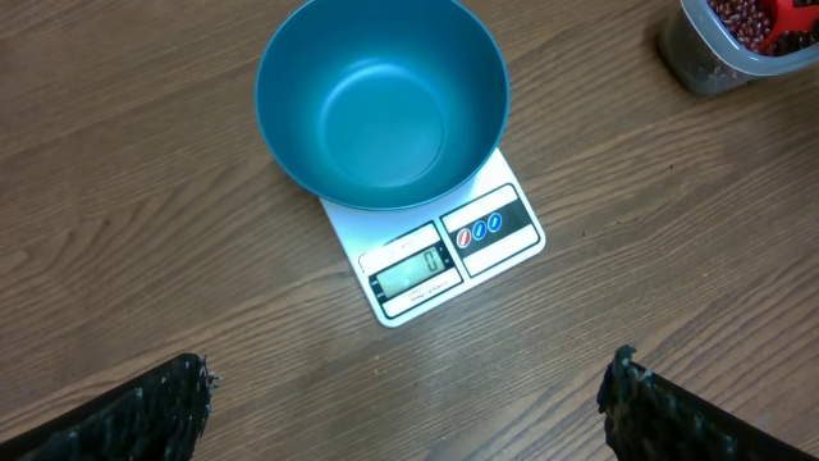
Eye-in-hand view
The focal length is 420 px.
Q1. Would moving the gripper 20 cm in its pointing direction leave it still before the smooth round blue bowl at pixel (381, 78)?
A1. Yes

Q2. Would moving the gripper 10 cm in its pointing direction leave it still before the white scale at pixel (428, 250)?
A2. Yes

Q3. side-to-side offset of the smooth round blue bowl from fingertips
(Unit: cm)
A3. 2.4 to the left

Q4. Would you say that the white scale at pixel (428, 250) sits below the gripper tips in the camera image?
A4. No

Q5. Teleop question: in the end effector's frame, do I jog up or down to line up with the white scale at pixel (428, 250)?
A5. down

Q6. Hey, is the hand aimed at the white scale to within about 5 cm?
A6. No

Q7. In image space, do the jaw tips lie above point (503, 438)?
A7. Yes

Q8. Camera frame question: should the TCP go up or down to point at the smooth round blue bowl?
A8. up

